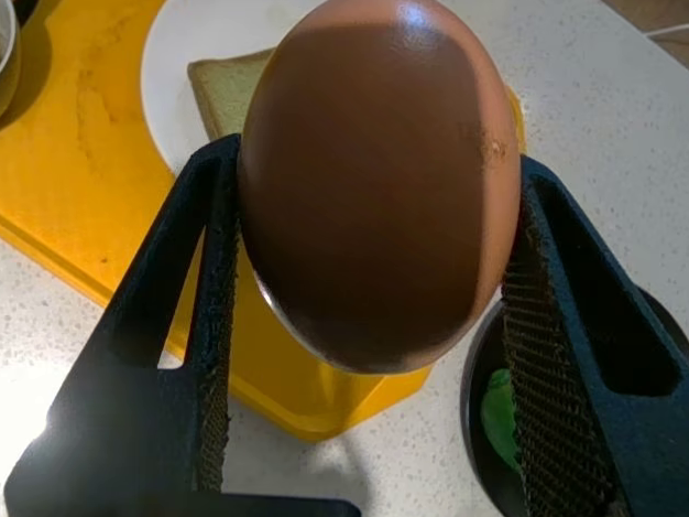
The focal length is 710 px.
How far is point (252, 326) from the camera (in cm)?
47.1
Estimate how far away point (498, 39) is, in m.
0.556
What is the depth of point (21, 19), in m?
0.431
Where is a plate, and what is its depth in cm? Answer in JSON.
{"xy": [237, 6], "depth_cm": 49.0}
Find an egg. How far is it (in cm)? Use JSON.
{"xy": [379, 141], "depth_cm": 9.1}
